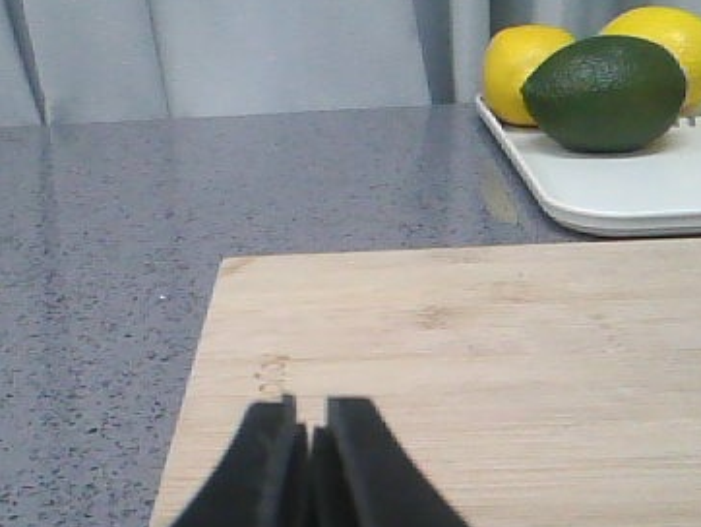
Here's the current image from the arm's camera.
Can you tell how far the wooden cutting board at (x=560, y=421) is from the camera?
A: 26.7cm B: 12.1cm
A: 26.7cm

Can you tell how far the tray at (x=657, y=175) is from the camera?
A: 50.9cm B: 14.4cm C: 95.7cm D: 27.0cm
A: 50.9cm

Can you tell how far the surface at (x=182, y=307) is from the camera?
A: 38.2cm B: 64.0cm
A: 38.2cm

Can you tell how far the surface at (x=320, y=510) is from the camera?
A: 18.9cm B: 11.2cm C: 31.7cm
B: 11.2cm

Can you tell how far the surface at (x=126, y=431) is from the camera?
A: 16.4cm B: 54.2cm C: 29.9cm D: 98.5cm
C: 29.9cm

Can you tell how far the surface at (x=368, y=504) is from the camera?
A: 16.2cm B: 28.3cm C: 9.2cm
C: 9.2cm

What's the spatial distance between the tray at (x=657, y=175) and the surface at (x=587, y=82)?
A: 3.8cm B: 16.4cm C: 6.2cm D: 10.1cm
C: 6.2cm

Which one is less deep in the scene, the surface at (x=587, y=82) or the surface at (x=523, y=372)?
A: the surface at (x=523, y=372) B: the surface at (x=587, y=82)
A: the surface at (x=523, y=372)

